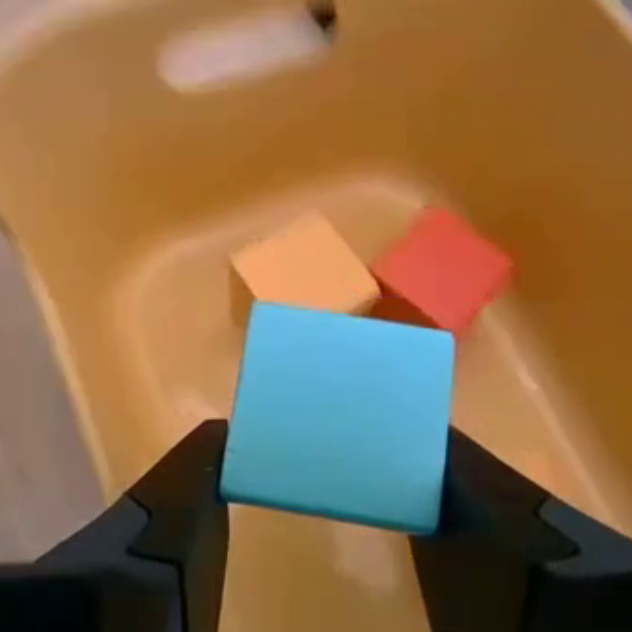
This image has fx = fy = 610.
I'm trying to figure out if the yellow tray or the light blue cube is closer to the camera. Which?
the light blue cube
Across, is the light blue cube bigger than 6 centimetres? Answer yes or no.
no
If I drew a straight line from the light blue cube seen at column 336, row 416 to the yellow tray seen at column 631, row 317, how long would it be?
10.9 centimetres
